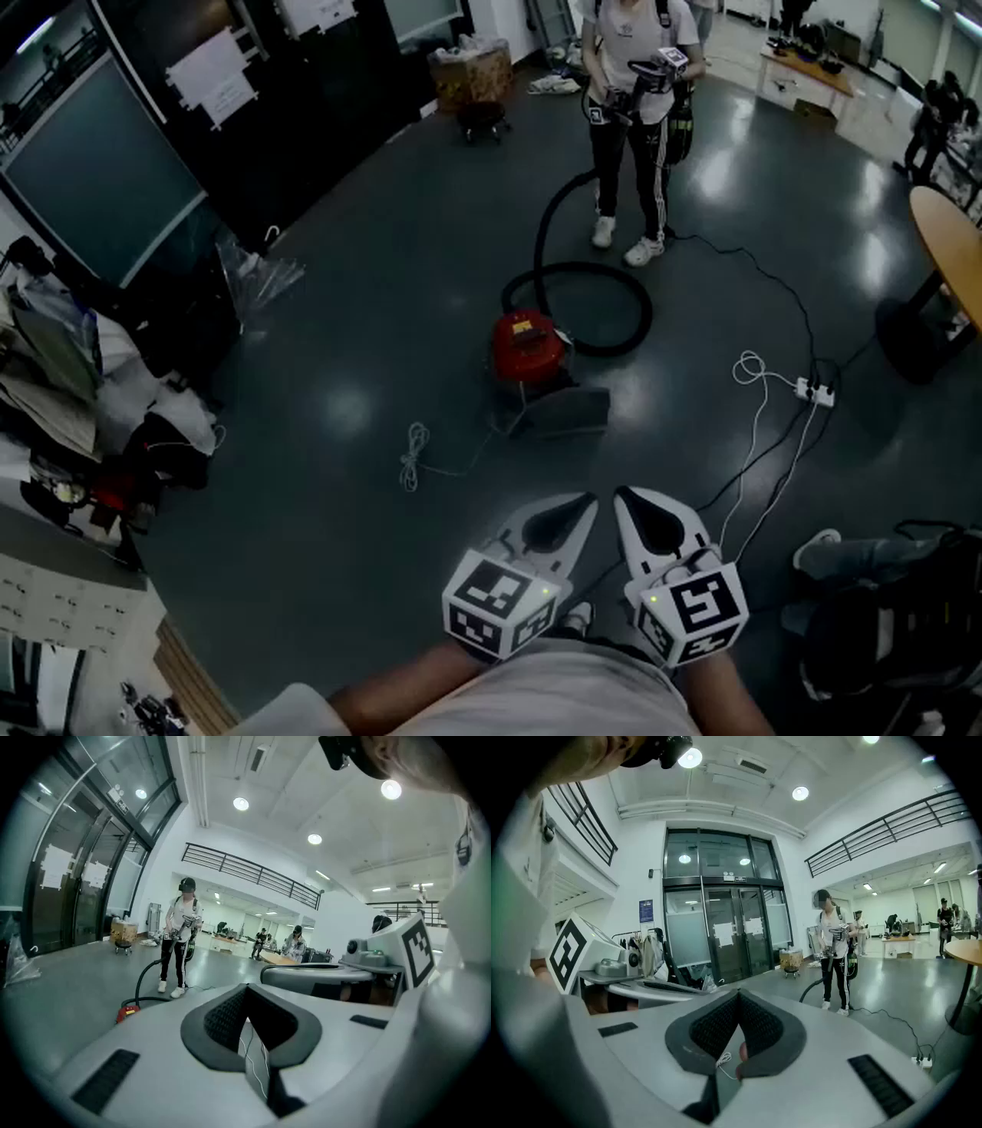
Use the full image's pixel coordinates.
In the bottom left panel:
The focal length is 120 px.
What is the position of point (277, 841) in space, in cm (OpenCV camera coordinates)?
(139.6, -400.2, 436.9)

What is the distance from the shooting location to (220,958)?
144.58 inches

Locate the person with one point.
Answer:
(184, 936)

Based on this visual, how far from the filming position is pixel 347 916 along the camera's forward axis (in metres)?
3.879

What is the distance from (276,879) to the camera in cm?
481.1

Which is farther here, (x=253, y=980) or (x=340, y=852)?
(x=340, y=852)

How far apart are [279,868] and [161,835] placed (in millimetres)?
4709

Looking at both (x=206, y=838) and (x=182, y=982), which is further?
(x=206, y=838)

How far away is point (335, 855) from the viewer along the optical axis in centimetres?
440.7

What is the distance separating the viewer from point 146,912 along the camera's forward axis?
281.8 centimetres

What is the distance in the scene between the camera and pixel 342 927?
3.999m

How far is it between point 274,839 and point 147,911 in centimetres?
565.1

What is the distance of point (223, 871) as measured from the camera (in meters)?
4.116

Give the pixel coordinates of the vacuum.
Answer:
(128,1010)

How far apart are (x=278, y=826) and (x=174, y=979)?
623.0cm

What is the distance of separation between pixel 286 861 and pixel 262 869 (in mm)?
1429

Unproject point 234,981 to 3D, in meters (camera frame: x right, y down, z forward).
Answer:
(-0.257, 1.120, 2.379)

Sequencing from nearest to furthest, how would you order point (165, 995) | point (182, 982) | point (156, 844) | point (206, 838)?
1. point (165, 995)
2. point (182, 982)
3. point (156, 844)
4. point (206, 838)

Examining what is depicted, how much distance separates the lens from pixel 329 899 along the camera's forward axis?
477.1 cm
